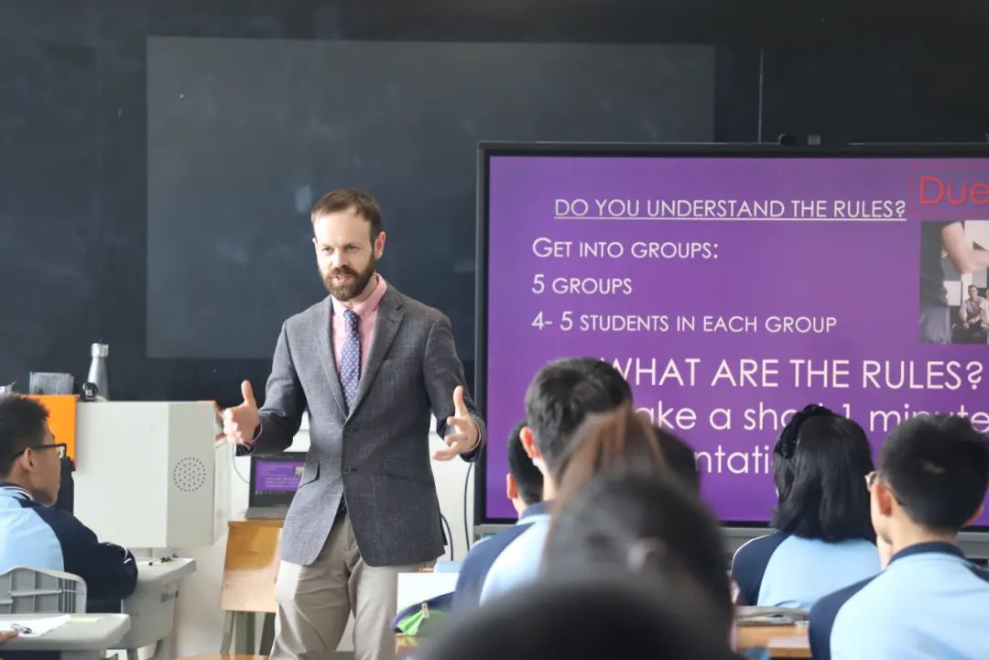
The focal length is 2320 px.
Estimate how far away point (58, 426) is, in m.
8.900
